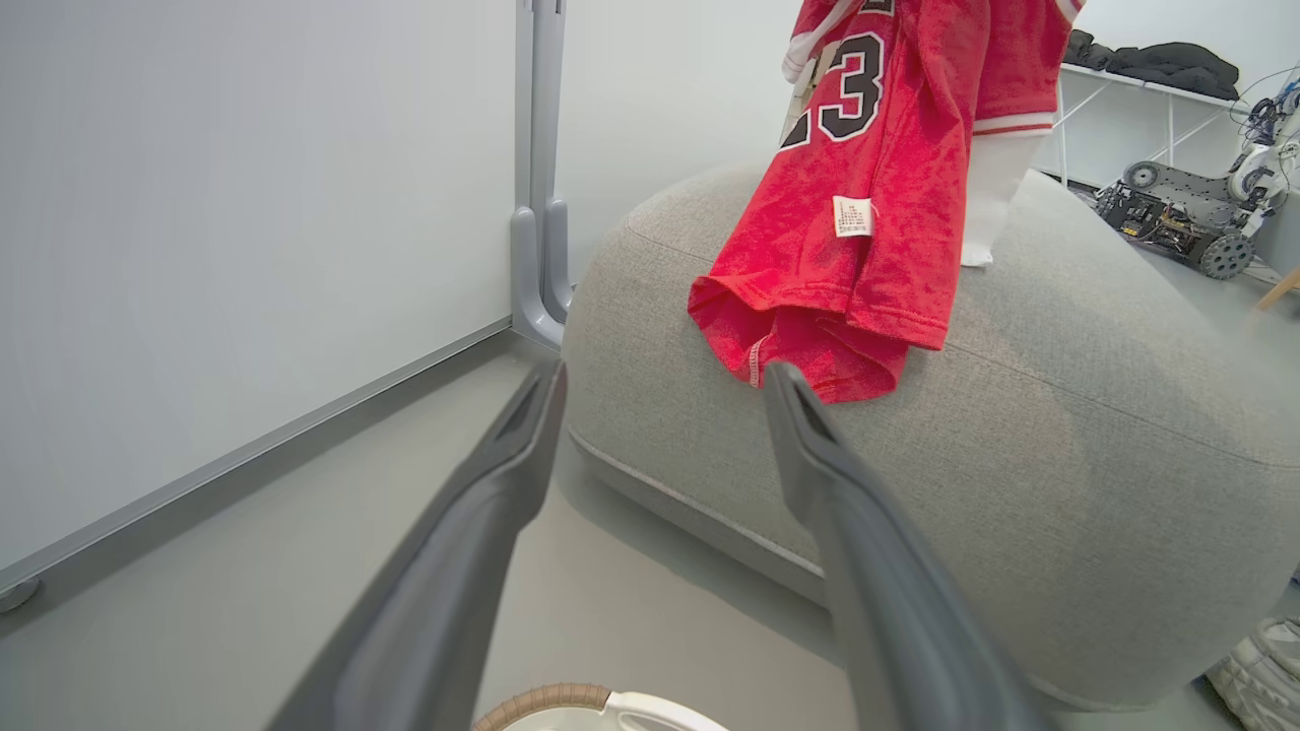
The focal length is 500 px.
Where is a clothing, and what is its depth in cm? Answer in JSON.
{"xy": [863, 153], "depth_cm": 32.1}
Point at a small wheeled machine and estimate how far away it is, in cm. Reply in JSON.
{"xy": [1178, 212], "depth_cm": 214.2}
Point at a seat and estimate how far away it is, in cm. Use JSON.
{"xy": [1065, 457], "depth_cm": 29.9}
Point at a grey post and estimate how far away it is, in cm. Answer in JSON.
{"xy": [539, 203], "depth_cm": 69.8}
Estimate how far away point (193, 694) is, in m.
0.352
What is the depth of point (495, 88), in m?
0.558
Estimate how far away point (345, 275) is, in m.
0.490
